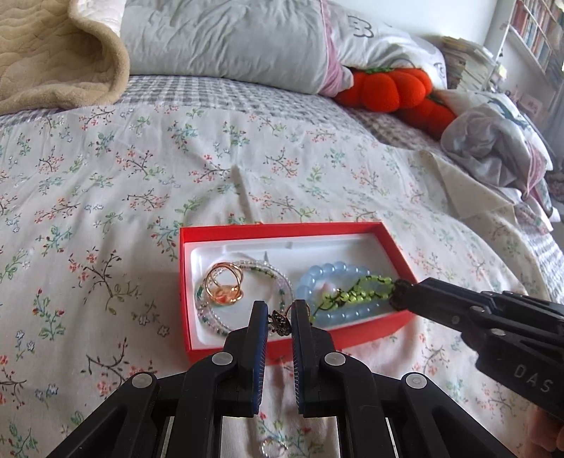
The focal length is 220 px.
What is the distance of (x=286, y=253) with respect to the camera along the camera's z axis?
209mm

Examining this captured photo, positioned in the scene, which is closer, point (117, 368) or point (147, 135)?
point (117, 368)

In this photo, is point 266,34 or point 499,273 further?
point 266,34

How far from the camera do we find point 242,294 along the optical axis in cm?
17.6

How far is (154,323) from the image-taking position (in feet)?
0.57

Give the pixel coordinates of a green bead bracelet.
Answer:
(356, 292)

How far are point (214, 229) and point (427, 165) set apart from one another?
1.608 feet

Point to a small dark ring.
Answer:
(280, 322)

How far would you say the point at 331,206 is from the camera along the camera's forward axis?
0.33m

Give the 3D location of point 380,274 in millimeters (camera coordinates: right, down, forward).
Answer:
(83, 32, 209)

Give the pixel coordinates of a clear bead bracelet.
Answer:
(282,278)

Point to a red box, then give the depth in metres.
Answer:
[388, 236], 0.222 metres

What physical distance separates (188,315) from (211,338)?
21 mm

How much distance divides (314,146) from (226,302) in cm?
33.0

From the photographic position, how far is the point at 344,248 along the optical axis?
222mm

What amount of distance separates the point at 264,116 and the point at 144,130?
19.7 cm

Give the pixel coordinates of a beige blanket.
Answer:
(53, 56)

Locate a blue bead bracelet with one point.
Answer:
(331, 270)

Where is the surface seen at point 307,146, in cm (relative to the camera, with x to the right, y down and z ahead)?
(4.2, -15.1, 41.1)

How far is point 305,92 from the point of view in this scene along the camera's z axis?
0.65m

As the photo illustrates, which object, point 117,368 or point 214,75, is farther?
point 214,75

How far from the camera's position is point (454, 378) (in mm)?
190

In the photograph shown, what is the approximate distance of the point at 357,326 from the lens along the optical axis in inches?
6.02
